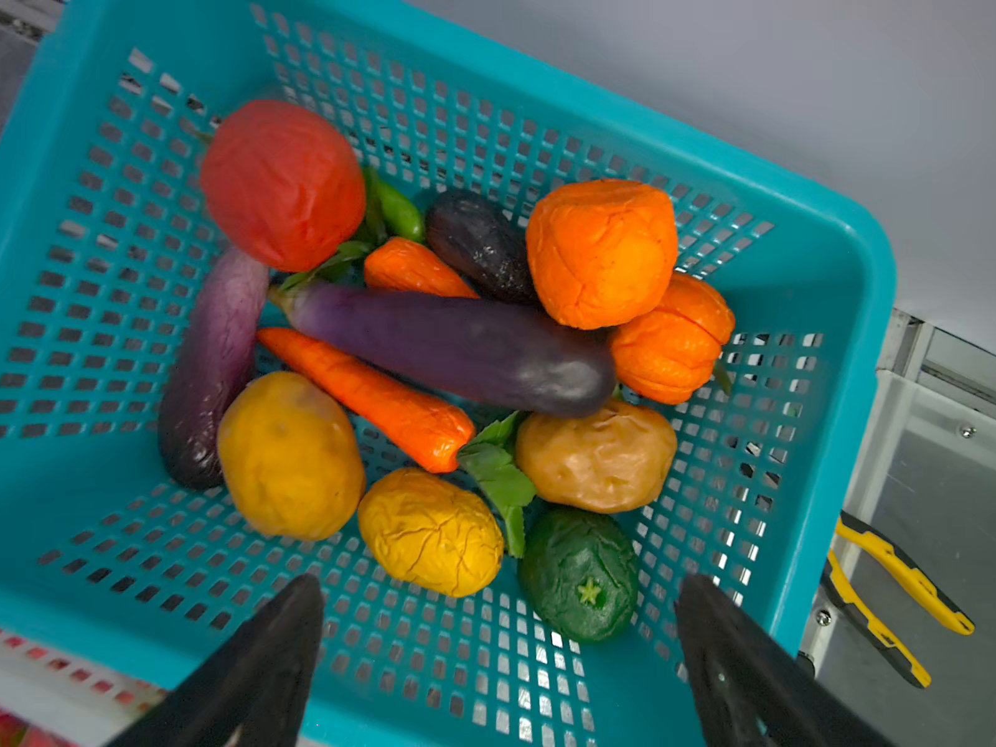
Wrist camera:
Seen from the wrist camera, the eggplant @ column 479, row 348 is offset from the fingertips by 0.007 meters to the left.
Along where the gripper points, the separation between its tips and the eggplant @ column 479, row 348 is 0.122 meters.
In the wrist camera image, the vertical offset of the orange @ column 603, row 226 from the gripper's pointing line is 0.057 meters up.
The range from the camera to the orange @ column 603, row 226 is 0.167 meters.
